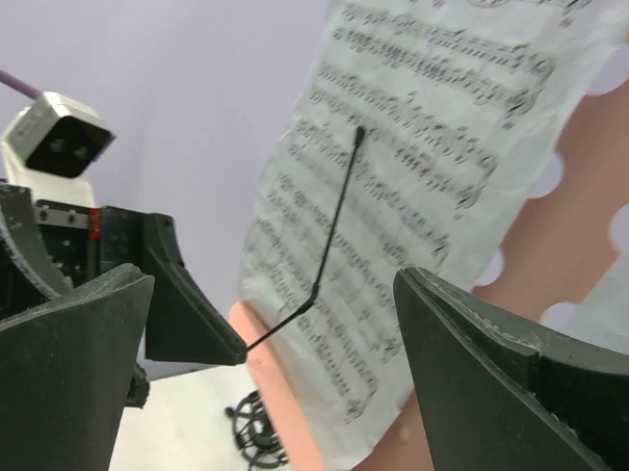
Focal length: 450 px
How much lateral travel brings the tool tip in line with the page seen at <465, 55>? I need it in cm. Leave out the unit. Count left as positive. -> -8.9
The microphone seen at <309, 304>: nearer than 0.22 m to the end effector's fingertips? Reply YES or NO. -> YES
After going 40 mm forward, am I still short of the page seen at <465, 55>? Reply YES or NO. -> YES
